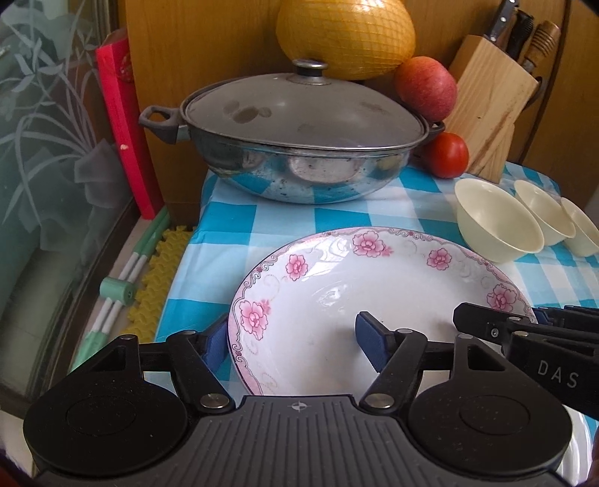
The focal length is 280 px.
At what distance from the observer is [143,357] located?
8.7cm

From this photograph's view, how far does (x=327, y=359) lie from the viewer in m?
0.153

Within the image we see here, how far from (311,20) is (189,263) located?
260 mm

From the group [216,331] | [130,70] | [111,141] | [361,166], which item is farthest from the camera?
[111,141]

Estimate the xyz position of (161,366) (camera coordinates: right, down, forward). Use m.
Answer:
(-0.050, 0.041, 0.088)

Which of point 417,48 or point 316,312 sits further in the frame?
point 417,48

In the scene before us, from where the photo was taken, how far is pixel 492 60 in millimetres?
239

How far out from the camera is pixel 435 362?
0.090 m

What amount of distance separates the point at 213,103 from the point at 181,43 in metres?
0.233

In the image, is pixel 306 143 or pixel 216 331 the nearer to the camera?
pixel 216 331

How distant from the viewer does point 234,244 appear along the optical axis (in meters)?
0.231

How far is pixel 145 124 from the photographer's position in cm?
23.1

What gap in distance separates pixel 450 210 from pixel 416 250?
14.1cm

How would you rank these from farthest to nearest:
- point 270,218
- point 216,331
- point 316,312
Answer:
point 270,218
point 316,312
point 216,331

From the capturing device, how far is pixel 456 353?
77 mm

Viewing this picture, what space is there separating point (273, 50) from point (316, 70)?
15.7 cm

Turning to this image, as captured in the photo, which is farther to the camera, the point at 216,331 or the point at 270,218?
the point at 270,218

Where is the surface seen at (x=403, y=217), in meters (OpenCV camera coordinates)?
(0.108, -0.038, 0.275)

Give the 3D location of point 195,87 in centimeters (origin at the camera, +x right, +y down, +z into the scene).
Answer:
(-17.1, -27.6, 38.3)

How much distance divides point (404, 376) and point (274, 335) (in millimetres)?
94

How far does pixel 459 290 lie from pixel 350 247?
86 millimetres

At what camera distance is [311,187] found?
224 mm

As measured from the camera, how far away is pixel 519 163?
0.434 m
